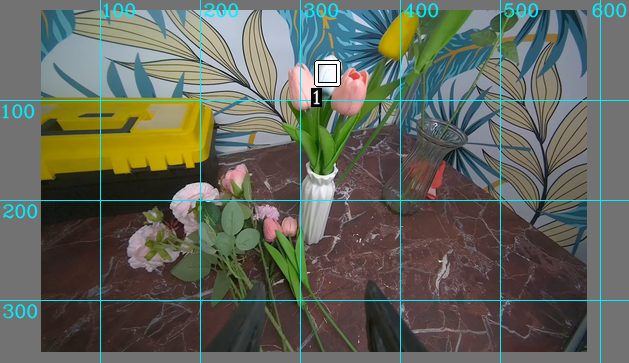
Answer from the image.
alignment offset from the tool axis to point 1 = 2 cm right, 9 cm up
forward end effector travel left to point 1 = 20 cm
